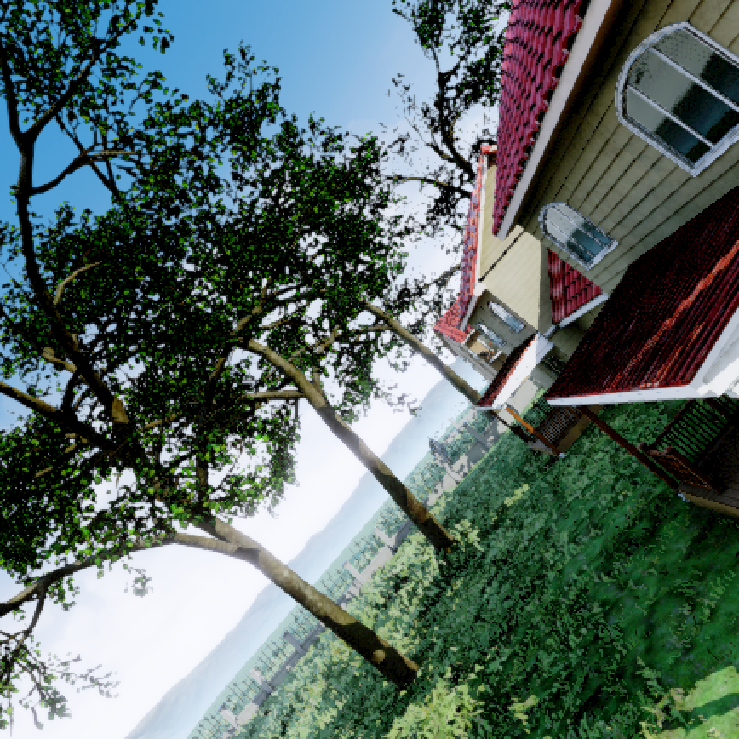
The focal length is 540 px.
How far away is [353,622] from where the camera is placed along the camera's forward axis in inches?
650

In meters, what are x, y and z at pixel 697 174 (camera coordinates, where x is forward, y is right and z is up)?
(7.37, 4.52, 2.69)

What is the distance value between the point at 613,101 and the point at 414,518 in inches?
776

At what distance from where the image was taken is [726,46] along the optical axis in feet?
18.2

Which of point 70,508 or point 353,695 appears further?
point 353,695

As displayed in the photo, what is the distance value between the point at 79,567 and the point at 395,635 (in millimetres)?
11197

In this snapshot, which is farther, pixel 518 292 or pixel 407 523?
pixel 407 523

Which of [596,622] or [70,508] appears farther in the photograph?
[70,508]

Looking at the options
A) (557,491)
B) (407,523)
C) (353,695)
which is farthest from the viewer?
(407,523)

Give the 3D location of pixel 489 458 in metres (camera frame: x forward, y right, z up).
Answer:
(33.21, 7.33, -5.41)

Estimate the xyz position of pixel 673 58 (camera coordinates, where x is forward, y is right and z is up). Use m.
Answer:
(6.21, 3.54, 3.62)

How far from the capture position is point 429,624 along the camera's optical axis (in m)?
18.8

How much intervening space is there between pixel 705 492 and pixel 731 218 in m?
4.84

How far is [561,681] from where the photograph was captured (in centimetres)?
937

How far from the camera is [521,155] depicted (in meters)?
9.35

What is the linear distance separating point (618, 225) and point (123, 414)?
1508 cm

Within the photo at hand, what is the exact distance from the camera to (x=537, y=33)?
849cm

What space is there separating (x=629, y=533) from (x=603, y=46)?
9.08 m

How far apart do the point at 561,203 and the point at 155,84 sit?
10.3 m

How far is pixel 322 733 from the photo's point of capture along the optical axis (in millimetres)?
19898

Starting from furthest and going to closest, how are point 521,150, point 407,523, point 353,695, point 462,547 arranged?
point 407,523, point 462,547, point 353,695, point 521,150

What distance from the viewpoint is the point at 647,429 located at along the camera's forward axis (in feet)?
46.9

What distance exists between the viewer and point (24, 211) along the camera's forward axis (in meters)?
14.1
